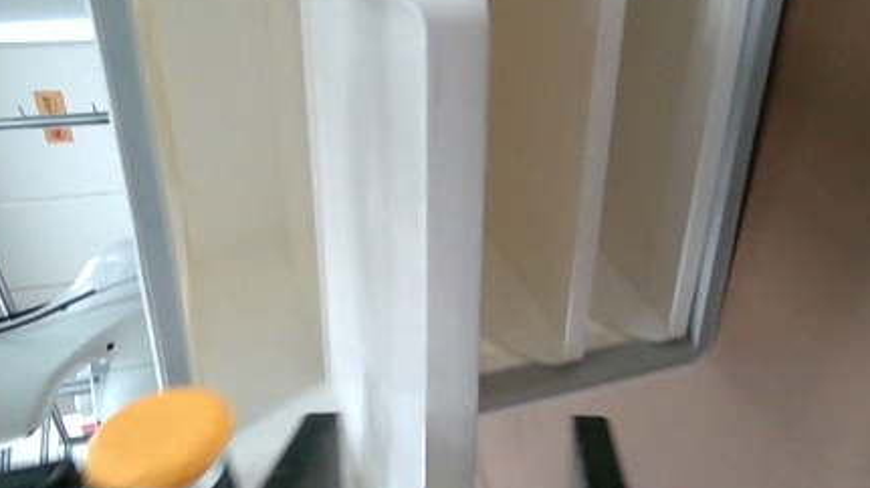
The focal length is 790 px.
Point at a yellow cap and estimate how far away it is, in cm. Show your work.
Position in the image: (164, 436)
Opposite edges: (87, 447), (229, 447)
Span in pixels = 229 - 87 = 142 px
Physical span ~ 3.8 cm
Distance from the camera = focal length * physical span / span in pixels = 790 * 3.8 / 142 = 21.1 cm
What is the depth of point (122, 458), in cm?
20.1
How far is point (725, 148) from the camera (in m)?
0.399
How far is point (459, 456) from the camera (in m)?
0.184
